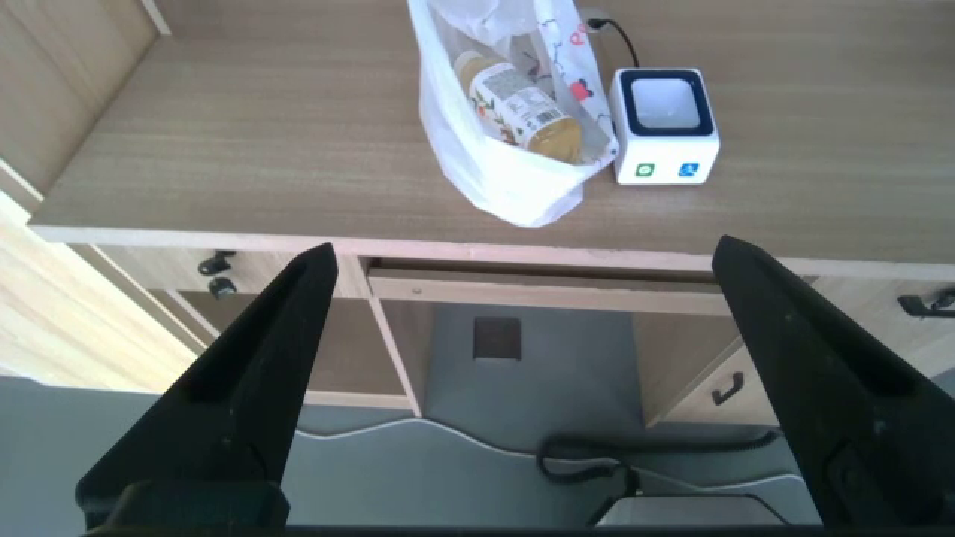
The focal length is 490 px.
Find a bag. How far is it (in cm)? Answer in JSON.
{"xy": [518, 185], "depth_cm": 41.5}
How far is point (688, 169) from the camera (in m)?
0.498
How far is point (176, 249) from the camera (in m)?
0.525
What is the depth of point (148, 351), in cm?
85.8
